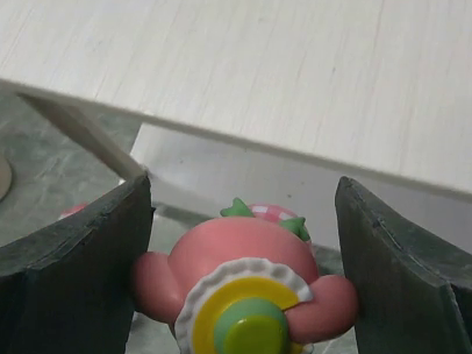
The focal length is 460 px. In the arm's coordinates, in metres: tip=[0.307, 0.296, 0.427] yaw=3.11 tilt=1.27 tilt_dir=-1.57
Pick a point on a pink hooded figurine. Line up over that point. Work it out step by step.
Pink hooded figurine: pixel (240, 291)
Going straight down, the gripper lands at: (264, 229)
Error right in the picture: about 0.006 m (as if seen from straight overhead; perspective puts the point's pixel left of the landing spot)
Error up in the picture: about -0.034 m
Picture right, in the arm's axes = (cos(yaw), sin(yaw)) = (cos(3.11), sin(3.11)) = (-1.000, 0.032)
Picture up, in the arm's axes = (-sin(yaw), cos(yaw)) = (-0.032, -1.000)
Move = error right * picture right + error up * picture up = 0.006 * (-1.000, 0.032) + (-0.034) * (-0.032, -1.000) = (-0.005, 0.034) m
New position = tip + move = (0.307, 0.296) + (-0.005, 0.034) = (0.302, 0.330) m
Length of the move = sqrt((-0.005)^2 + 0.034^2) = 0.034 m
Lined up to begin with (within 0.02 m)? 0.034 >= 0.02, so no
